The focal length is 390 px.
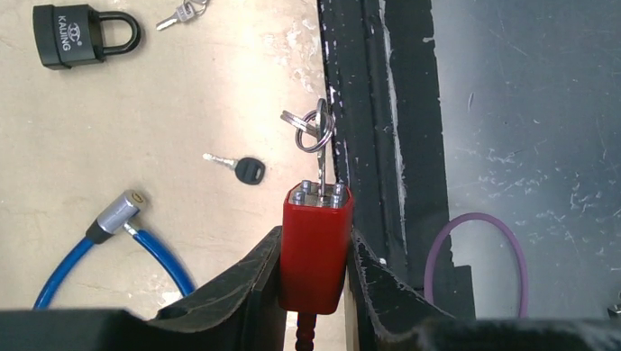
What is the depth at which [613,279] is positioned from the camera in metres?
0.386

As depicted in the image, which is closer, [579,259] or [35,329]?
[35,329]

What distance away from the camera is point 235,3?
1.284 feet

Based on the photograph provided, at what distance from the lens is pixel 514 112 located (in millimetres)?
382

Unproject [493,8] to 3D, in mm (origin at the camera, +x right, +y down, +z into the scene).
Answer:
(187, -171, 379)

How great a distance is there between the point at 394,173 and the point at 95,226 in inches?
11.56

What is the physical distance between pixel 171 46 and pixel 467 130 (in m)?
0.310

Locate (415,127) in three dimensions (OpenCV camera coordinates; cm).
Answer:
(10.7, -4.9, 38.6)

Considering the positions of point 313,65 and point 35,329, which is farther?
point 313,65

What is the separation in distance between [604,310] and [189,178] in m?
0.456

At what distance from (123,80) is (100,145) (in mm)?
69

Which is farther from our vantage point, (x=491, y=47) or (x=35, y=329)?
(x=491, y=47)

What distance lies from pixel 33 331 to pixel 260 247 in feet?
0.274

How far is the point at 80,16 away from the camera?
0.370 metres

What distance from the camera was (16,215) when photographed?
1.326 ft

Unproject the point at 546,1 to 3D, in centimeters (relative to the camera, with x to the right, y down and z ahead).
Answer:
(24.3, -18.0, 37.7)

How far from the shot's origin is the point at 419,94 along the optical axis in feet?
1.261

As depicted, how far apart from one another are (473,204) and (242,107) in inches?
10.09

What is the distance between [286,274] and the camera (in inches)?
4.17

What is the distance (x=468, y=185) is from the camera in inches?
15.22

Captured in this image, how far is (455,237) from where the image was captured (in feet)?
1.277
